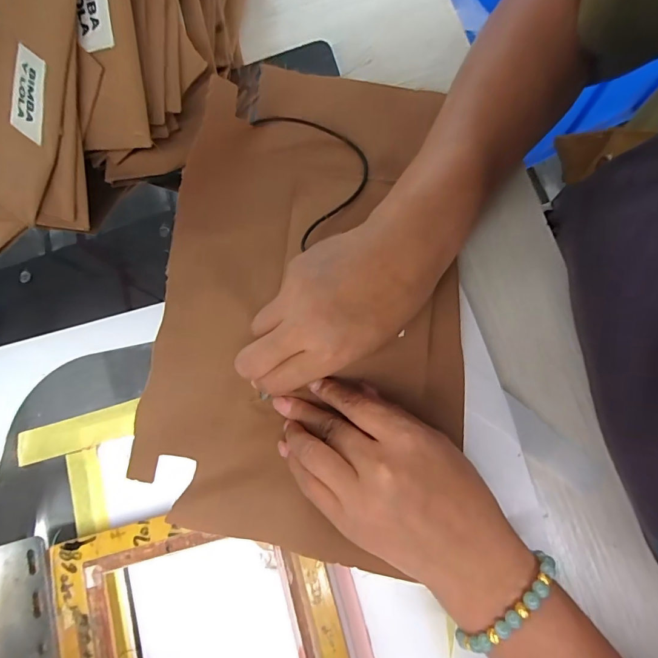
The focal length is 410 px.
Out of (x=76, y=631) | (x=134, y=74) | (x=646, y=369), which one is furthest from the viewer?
(x=134, y=74)

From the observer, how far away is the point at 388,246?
0.238m

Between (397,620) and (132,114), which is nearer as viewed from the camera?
(397,620)

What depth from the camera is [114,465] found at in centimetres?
28.8

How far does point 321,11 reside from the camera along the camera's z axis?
0.380m

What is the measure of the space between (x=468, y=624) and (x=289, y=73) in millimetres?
395

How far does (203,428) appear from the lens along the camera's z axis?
281 mm

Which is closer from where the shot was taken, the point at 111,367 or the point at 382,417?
the point at 382,417

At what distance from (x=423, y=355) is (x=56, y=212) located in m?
0.309

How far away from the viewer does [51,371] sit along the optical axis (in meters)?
0.306

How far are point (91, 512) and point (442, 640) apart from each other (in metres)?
0.250

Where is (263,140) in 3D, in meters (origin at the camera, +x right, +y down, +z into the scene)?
(-0.051, -0.147, 0.321)

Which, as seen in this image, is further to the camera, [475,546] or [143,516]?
[143,516]

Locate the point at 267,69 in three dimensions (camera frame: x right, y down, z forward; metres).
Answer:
(-0.050, -0.207, 0.332)

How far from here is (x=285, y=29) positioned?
0.380 meters

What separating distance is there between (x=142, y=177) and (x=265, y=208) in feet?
0.352

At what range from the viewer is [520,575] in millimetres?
208

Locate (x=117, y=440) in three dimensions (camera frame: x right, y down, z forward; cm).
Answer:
(-15.4, 8.2, 29.0)

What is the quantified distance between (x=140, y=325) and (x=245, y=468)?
0.136m

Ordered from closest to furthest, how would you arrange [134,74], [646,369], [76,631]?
[646,369], [76,631], [134,74]

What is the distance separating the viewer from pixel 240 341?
29.5 cm

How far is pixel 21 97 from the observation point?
31.3cm

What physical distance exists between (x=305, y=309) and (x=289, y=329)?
14 mm
